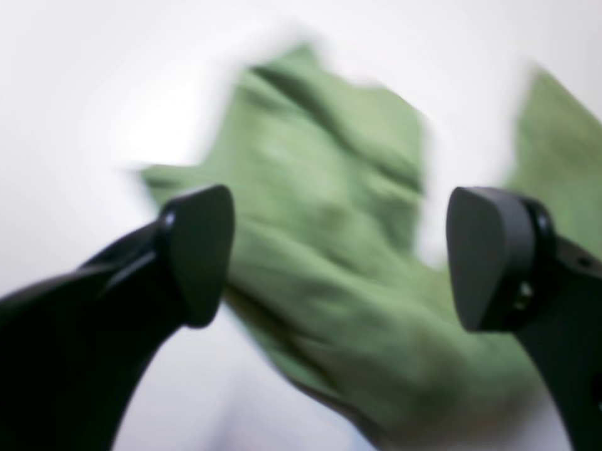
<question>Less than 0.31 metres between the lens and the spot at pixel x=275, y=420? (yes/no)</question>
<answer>Yes</answer>
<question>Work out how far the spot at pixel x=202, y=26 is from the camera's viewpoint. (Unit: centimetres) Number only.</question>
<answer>29.2</answer>
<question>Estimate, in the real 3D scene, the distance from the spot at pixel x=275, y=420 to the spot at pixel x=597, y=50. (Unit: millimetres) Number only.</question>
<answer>524</answer>
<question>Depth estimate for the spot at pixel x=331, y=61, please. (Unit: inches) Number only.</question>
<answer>11.9</answer>
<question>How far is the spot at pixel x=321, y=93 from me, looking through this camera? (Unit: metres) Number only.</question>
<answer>0.282</answer>
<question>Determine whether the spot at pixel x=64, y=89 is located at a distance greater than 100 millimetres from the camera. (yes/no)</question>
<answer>Yes</answer>
